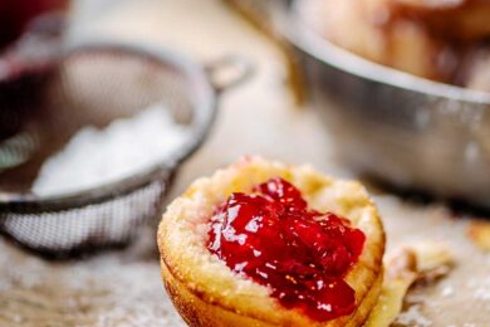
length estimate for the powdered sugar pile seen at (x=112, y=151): 3.9 cm.
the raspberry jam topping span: 3.3 cm.
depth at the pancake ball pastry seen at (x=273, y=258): 33.5 cm.
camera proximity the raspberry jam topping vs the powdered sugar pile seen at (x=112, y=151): The raspberry jam topping.
